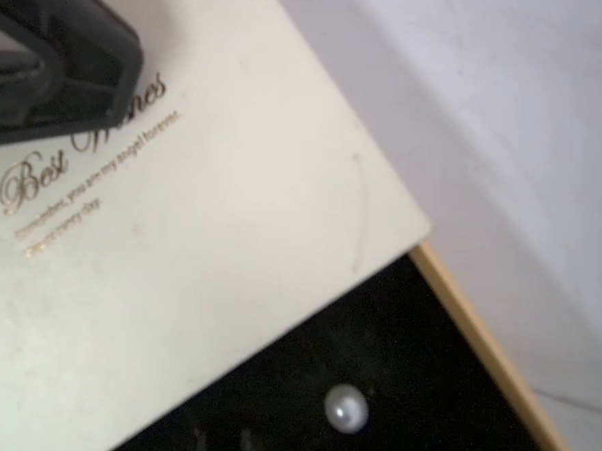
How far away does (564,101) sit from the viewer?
4.65 inches

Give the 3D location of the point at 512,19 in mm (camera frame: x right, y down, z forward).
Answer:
(49, -46, 118)

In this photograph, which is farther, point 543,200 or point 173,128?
point 543,200

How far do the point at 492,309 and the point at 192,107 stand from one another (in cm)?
8.2

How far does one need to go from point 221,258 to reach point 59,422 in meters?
0.043

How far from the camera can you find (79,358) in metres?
0.082

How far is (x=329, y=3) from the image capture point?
0.385 ft

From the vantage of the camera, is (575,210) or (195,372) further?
(575,210)

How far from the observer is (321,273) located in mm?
83

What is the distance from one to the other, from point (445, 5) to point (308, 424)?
3.87 inches

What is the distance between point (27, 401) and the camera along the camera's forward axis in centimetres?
8.1

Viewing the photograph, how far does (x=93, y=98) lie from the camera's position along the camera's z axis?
0.074 m

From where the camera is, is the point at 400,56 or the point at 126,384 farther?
the point at 400,56

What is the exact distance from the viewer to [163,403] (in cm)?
8.2

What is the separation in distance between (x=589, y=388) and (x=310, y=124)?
8.7 centimetres

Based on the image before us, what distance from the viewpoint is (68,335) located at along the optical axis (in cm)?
8.2

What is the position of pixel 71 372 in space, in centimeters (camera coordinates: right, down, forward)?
(-4.4, 2.6, 8.2)

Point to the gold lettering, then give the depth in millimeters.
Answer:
[42,180], 82 millimeters
